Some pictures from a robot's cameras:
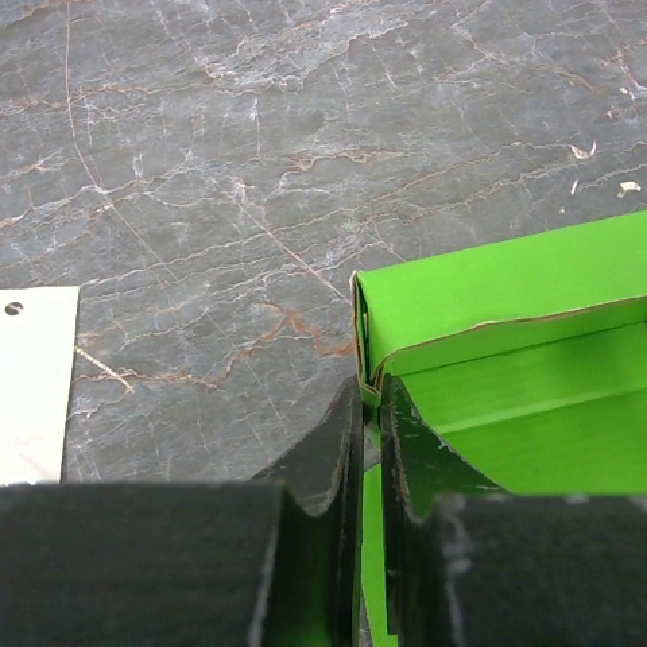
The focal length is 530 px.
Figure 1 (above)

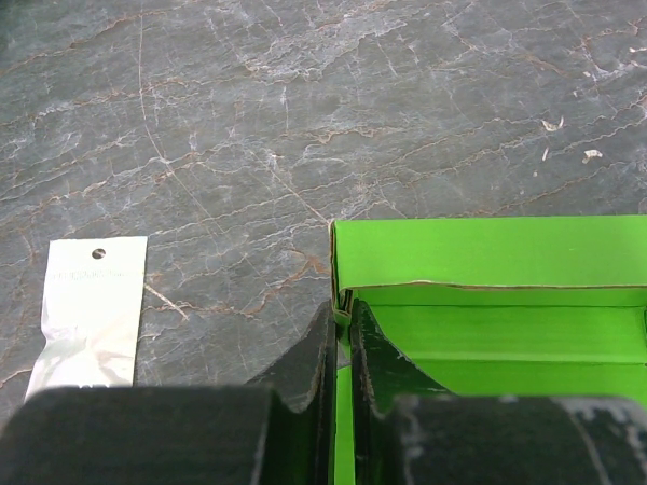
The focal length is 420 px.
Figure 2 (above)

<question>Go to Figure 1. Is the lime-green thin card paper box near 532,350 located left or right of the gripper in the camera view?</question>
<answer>right</answer>
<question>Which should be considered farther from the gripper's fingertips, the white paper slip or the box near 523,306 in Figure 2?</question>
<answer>the white paper slip</answer>
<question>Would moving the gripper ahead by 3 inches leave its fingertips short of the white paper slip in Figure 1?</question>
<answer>no</answer>
